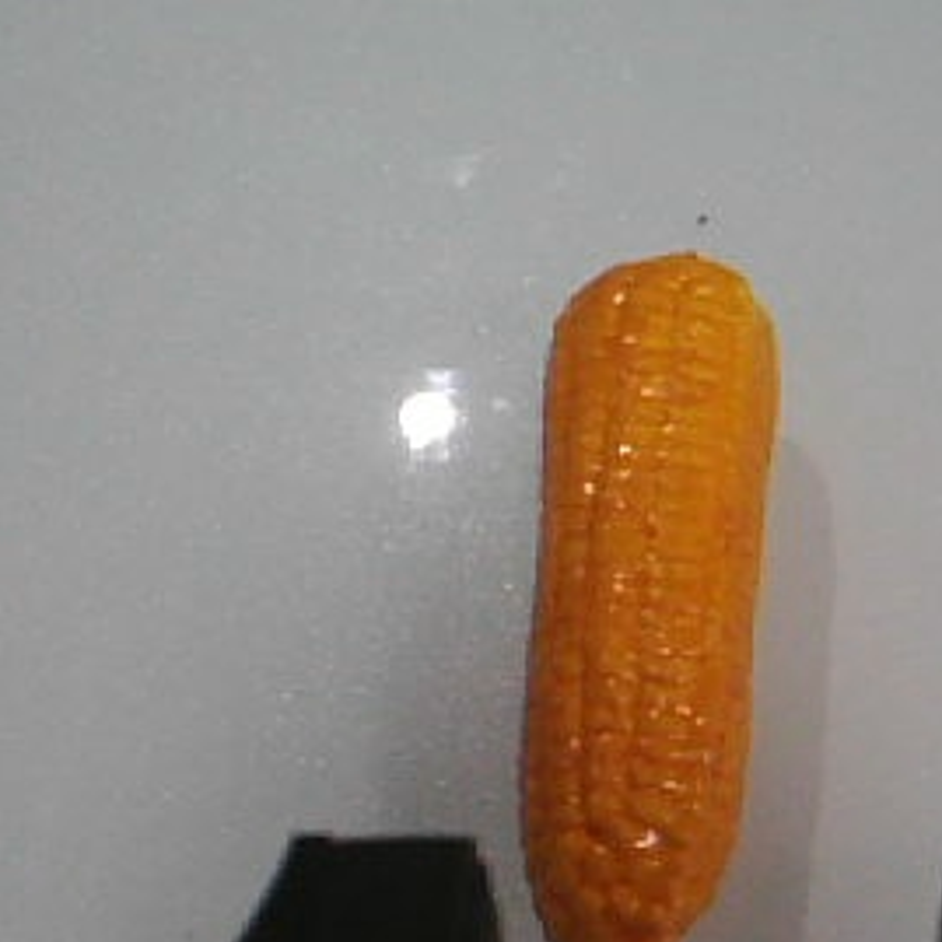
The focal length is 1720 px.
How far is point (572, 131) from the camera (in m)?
0.396
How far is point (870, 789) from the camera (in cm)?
32.0
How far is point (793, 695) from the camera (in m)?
0.330
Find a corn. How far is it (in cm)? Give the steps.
Pixel: (663, 362)
Endpoints: (539, 618), (752, 632)
Size in pixels = √((752 − 539)² + (632 − 618)²) = 213 px
True size ≈ 3.7 cm
Depth = focal length × true size ÷ size in pixels = 1720 × 3.7 ÷ 213 = 29.9 cm
